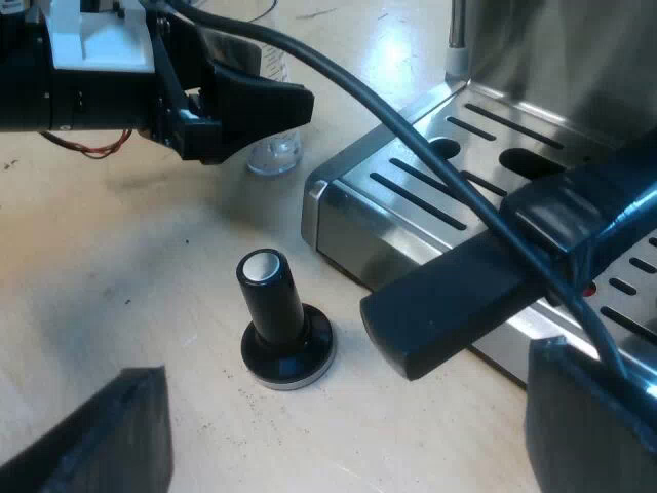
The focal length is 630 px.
The surface at (92,48): less than 600 mm from camera? True or false?
true
Give me the range from the camera to the surface at (208,61).
333 mm
Estimate the camera's range to the black knob at (283,328).
309 mm
Along the viewing direction, how far away is the surface at (493,301)?
152 mm
Give me the depth of the dark handle at (463,299).
153 mm
Report the depth value at the surface at (88,140).
504 mm
